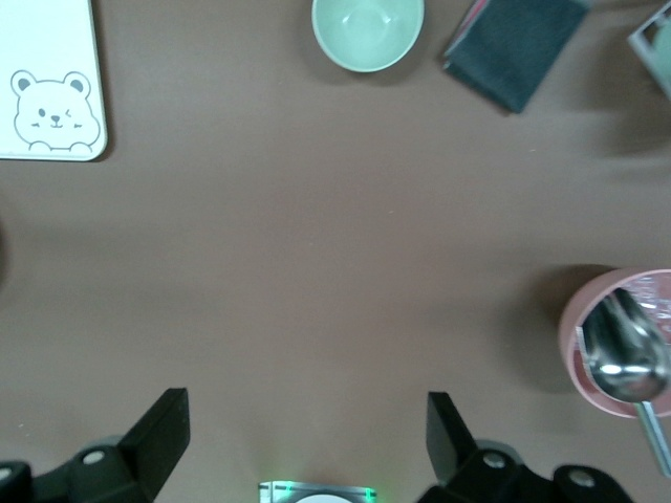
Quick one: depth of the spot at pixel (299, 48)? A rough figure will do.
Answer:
500 mm.
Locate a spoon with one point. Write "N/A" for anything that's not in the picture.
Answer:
(623, 355)
